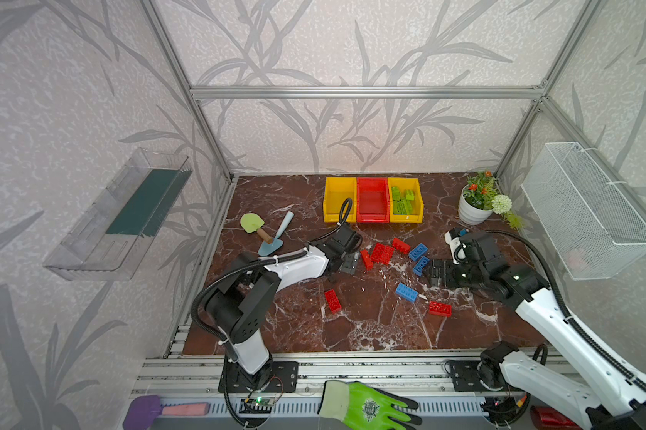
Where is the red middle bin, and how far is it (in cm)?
(373, 194), 119.4 cm
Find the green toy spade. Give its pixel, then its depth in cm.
(250, 222), 107.4 cm
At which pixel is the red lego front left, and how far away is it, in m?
(331, 296), 0.873 m
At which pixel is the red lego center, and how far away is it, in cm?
(382, 253), 96.8 cm
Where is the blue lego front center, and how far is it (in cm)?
(406, 292), 88.6 cm
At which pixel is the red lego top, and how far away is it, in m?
(398, 244), 0.986 m
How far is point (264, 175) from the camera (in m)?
1.237
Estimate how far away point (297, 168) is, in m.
1.249
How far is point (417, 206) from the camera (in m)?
1.070
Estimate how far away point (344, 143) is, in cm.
115.3
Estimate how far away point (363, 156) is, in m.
1.210
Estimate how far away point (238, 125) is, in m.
1.082
